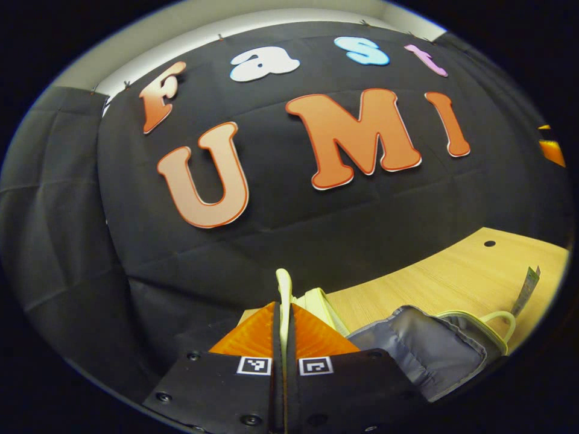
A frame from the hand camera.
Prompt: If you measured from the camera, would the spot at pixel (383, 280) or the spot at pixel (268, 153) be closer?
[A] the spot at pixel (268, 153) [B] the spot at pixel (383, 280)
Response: A

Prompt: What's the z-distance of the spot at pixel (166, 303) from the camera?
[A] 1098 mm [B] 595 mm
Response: B

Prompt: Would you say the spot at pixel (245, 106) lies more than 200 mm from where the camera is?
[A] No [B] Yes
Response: B

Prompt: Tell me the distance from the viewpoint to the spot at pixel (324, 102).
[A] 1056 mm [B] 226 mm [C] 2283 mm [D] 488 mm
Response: D

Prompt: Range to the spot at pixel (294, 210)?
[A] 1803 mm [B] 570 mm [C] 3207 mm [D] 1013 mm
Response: B

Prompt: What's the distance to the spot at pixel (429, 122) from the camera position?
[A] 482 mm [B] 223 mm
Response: A

